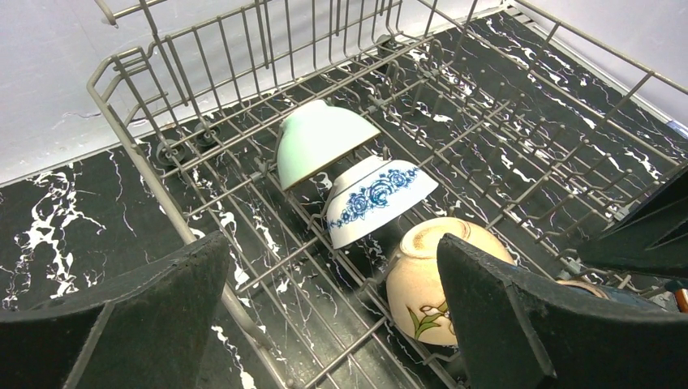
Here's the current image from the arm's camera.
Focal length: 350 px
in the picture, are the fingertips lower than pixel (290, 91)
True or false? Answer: true
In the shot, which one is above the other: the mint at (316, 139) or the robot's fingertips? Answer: the mint at (316, 139)
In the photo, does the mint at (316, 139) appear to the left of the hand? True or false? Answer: true
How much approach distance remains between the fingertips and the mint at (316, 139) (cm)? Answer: 16.8 cm
